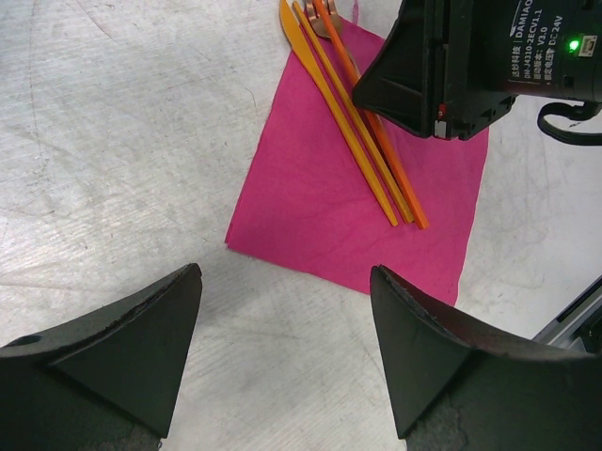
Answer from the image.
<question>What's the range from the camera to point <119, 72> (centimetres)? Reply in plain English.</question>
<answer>The depth of point <119, 72> is 22.5cm.</answer>
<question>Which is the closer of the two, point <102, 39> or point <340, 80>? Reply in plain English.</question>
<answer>In the depth comparison of point <102, 39> and point <340, 80>, the closer one is point <102, 39>.</answer>
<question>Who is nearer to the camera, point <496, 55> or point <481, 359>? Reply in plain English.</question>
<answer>Comparing point <496, 55> with point <481, 359>, the nearer to the camera is point <481, 359>.</answer>
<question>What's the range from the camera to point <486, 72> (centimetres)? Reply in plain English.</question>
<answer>From where the picture was taken, point <486, 72> is about 17.0cm away.</answer>
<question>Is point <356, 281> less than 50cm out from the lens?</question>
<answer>Yes.</answer>
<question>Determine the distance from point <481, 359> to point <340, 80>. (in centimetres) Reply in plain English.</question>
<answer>Between point <481, 359> and point <340, 80>, the distance is 26.0cm.</answer>
